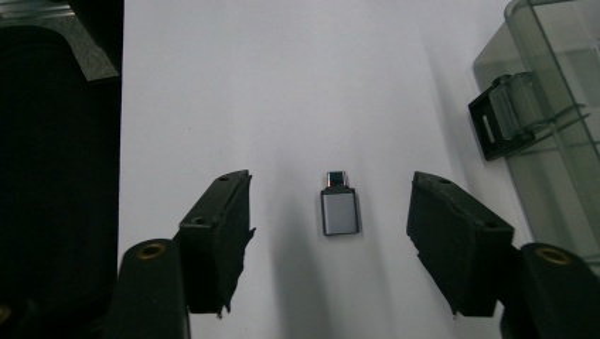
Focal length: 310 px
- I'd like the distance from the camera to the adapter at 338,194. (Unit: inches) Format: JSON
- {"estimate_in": 4.9}
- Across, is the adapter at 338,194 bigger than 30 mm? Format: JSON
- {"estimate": false}
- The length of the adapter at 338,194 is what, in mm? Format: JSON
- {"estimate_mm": 26}
